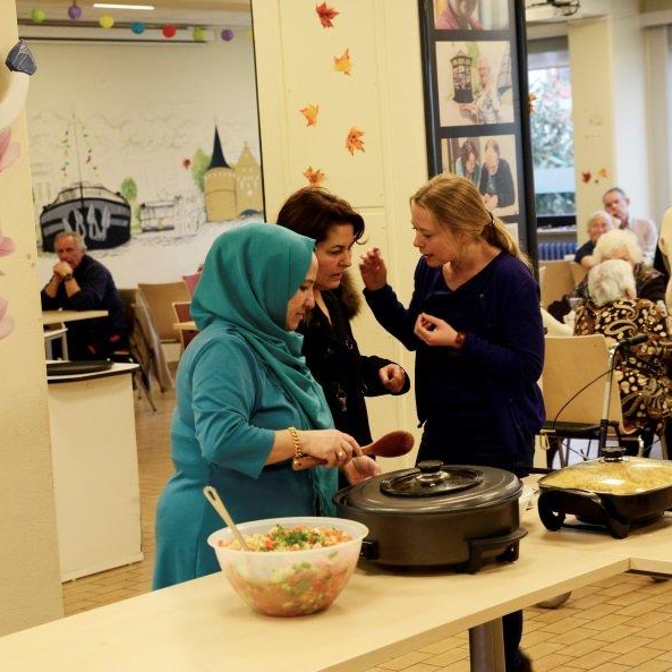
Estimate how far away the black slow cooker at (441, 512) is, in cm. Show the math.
Endpoints: (337, 513), (520, 519)
Actual size ≈ 32.2 cm
Size in the image = sqrt((520 - 337)^2 + (519 - 513)^2) = 183 px
Focal length ≈ 1280 px
Distance = focal length * actual size / size in the image = 1280 * 32.2 / 183 = 225.2 cm
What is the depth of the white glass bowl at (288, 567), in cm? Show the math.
Endpoints: (208, 538), (366, 537)
Actual size ≈ 25.4 cm
Size in the image = sqrt((366 - 208)^2 + (538 - 537)^2) = 158 px
Distance = focal length * actual size / size in the image = 1280 * 25.4 / 158 = 205.8 cm
